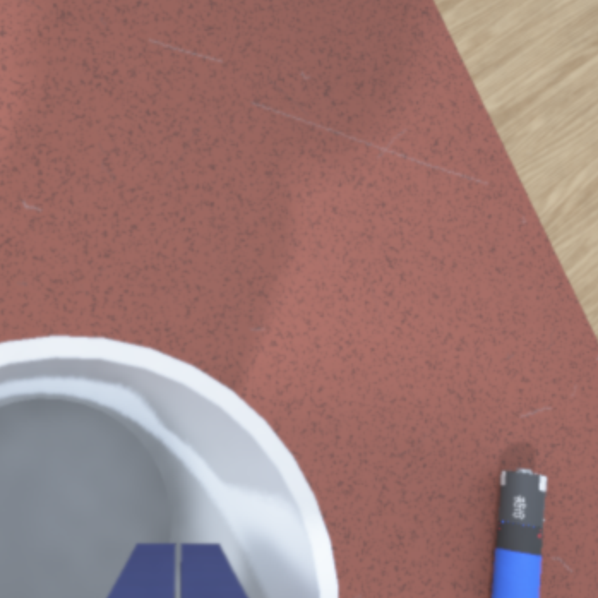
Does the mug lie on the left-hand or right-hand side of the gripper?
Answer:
Left.
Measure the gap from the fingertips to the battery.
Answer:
Approximately 0.163 m.
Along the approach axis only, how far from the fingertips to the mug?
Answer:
Approximately 0.082 m.
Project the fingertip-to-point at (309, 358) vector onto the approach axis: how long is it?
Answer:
Approximately 0.120 m.
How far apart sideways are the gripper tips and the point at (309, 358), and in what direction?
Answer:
Right: 0.045 m.
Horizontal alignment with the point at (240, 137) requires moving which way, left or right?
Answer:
Right.
